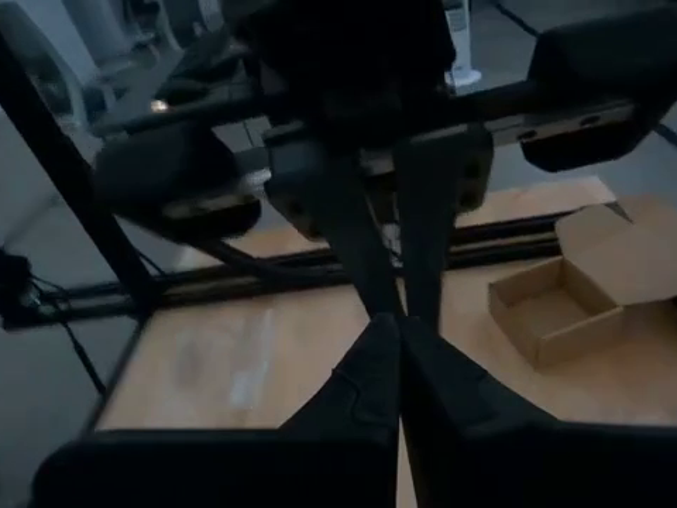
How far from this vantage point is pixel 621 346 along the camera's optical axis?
50.5 cm

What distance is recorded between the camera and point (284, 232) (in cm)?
82.2

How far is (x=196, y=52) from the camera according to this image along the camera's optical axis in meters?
1.15

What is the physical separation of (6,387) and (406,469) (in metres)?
1.80

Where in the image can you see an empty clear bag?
(232, 359)

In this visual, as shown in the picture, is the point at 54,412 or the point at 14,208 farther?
the point at 14,208

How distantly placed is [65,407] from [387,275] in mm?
1760

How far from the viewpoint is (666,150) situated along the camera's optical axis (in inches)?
77.25

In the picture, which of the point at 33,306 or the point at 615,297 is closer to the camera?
the point at 615,297

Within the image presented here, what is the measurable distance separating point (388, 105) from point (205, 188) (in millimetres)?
71

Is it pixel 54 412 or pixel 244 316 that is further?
pixel 54 412

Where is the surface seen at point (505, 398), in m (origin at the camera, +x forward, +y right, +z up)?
(0.063, 0.023, -0.020)

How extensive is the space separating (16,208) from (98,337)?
9.017ft

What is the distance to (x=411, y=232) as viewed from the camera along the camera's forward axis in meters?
0.14

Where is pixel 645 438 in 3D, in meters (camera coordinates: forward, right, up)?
(0.034, 0.023, -0.014)

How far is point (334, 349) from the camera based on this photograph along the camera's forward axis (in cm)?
59.4

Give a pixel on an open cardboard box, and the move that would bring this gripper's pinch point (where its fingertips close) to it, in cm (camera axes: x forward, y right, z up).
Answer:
(597,284), offset (40.4, 28.2, -1.5)

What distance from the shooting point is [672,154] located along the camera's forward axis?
1.92 m

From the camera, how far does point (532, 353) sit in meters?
0.50
